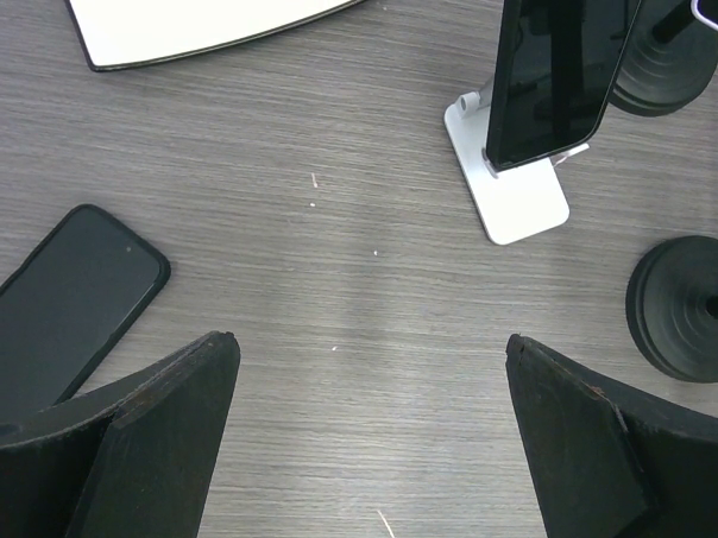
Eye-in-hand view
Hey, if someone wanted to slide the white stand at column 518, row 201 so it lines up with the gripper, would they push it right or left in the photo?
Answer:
Left
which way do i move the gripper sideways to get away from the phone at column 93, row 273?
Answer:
Right
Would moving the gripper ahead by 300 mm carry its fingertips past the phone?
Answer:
Yes
